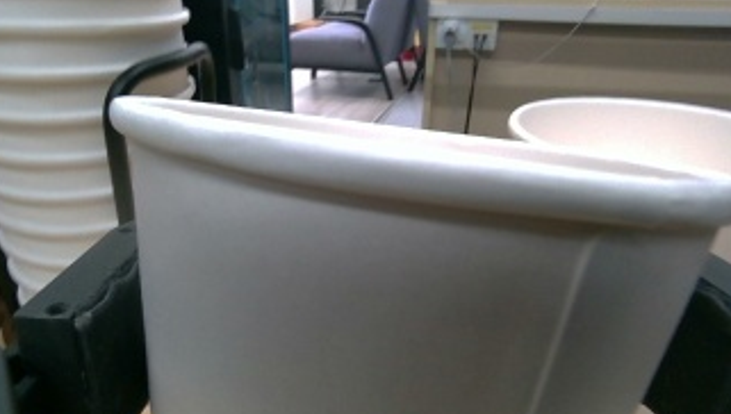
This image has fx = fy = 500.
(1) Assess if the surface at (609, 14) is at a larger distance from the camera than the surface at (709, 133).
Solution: Yes.
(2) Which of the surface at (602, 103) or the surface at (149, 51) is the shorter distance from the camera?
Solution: Between the surface at (602, 103) and the surface at (149, 51), the one closer to the camera is the surface at (149, 51).
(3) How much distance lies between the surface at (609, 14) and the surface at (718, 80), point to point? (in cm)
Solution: The distance of the surface at (609, 14) from the surface at (718, 80) is about 34 cm.
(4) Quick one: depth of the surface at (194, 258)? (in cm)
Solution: The surface at (194, 258) lies at roughly 5 cm from the camera.
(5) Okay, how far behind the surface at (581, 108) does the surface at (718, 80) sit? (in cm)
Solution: Along the optical axis, the surface at (718, 80) is offset behind the surface at (581, 108) by 116 cm.
